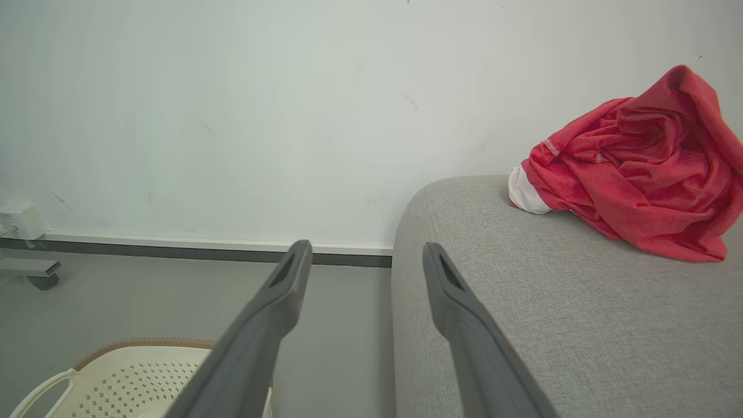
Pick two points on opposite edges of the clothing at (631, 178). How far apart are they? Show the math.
Actual span ~ 15.6 cm
Opposite edges: (611, 238), (667, 72)
Span in pixels = sqrt((667 - 611)**2 + (238 - 72)**2) = 175 px
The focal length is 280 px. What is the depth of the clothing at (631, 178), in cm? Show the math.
Depth = focal length * actual span / span in pixels = 280 * 15.6 / 175 = 25.0 cm
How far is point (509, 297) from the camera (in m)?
0.25
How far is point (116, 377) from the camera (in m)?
0.42
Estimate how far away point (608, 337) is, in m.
0.20
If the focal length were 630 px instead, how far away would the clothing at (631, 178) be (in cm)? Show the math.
Depth = focal length * actual span / span in pixels = 630 * 15.6 / 175 = 56.2 cm
